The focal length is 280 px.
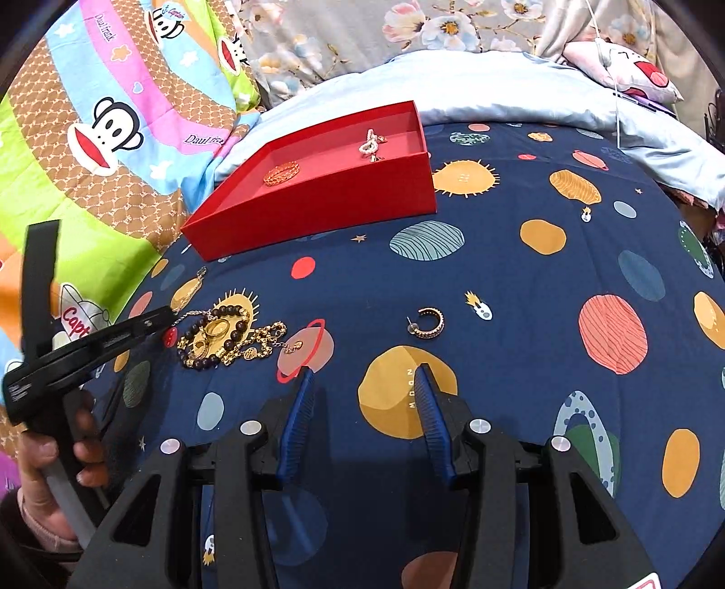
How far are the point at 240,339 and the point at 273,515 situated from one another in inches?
4.65

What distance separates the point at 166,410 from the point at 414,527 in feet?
0.59

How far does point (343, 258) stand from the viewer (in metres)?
0.20

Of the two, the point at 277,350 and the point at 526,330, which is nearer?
the point at 526,330

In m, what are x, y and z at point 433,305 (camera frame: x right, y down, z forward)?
(0.038, 0.000, 0.150)

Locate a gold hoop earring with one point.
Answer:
[428,323]

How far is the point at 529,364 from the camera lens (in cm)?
11.2

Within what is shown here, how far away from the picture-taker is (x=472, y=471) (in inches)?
2.44

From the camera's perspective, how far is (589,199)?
6.55 inches

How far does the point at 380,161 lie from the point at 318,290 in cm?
9.7

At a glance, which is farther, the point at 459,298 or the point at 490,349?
the point at 459,298

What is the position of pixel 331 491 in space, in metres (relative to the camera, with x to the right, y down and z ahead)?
(-0.015, 0.082, 0.104)

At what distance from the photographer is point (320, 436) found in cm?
12.2

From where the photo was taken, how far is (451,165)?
0.25 metres

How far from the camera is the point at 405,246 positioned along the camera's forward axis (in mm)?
185

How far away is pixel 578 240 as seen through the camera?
0.14 m

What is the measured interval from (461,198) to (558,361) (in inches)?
5.90

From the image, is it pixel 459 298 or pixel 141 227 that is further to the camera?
pixel 141 227
